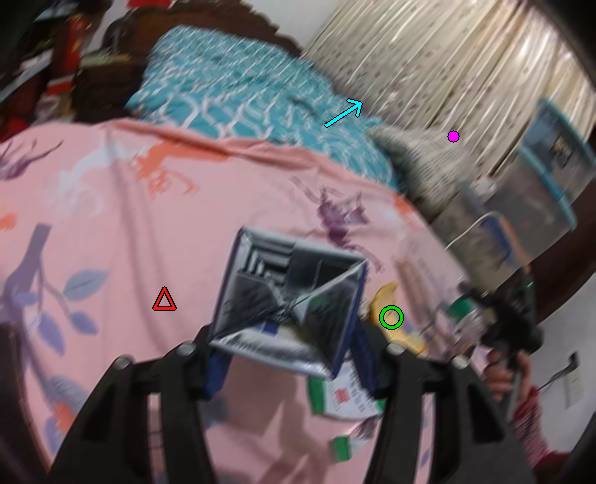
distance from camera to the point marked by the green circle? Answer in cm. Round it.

26 cm.

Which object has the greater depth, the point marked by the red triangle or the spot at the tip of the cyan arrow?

Farther: the spot at the tip of the cyan arrow

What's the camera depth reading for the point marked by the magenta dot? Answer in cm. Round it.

87 cm.

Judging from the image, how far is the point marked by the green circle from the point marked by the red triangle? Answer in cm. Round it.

roughly 26 cm

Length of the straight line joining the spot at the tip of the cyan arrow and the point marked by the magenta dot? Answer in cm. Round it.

~85 cm

